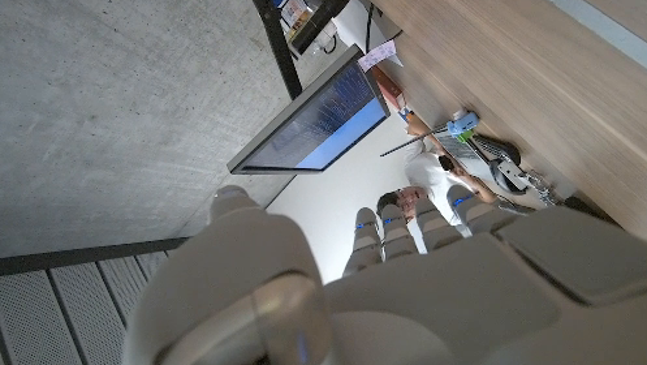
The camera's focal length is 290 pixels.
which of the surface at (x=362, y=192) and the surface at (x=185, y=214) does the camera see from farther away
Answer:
the surface at (x=362, y=192)
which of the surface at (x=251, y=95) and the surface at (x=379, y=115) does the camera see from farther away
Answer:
the surface at (x=251, y=95)
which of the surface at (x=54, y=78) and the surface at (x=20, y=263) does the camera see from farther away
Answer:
the surface at (x=20, y=263)
